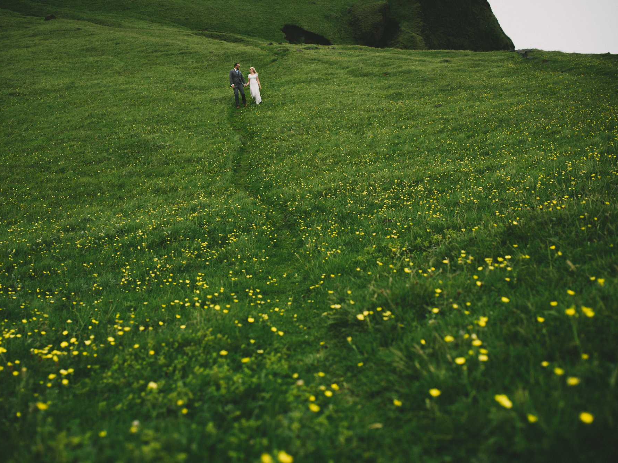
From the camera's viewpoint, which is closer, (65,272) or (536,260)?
(536,260)

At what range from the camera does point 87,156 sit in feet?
55.7

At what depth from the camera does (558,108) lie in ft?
55.8

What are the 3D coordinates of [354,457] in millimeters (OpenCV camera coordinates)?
(381, 1924, 2728)

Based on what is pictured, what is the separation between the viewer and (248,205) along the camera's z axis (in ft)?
35.9

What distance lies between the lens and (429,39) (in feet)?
212

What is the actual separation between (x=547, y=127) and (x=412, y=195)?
29.4 feet

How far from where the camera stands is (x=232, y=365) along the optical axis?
12.7 ft

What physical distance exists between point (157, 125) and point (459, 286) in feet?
72.4

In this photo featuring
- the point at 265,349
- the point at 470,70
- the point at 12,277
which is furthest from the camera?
the point at 470,70

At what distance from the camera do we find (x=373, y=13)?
63.8m

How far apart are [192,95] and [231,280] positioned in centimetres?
2564

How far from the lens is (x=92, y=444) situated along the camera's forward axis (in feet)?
8.74

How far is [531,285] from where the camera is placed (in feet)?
14.5

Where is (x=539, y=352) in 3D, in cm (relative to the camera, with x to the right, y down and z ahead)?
(220, 117, 316)

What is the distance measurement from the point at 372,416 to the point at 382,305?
1.78 meters

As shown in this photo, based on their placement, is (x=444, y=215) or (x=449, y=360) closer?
(x=449, y=360)

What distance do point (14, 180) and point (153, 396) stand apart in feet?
57.6

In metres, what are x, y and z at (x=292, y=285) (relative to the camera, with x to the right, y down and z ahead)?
(-0.35, 1.08, 6.38)

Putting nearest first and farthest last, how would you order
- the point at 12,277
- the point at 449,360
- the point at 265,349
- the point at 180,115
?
the point at 449,360 → the point at 265,349 → the point at 12,277 → the point at 180,115

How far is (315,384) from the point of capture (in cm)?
356

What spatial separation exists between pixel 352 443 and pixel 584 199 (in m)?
6.42
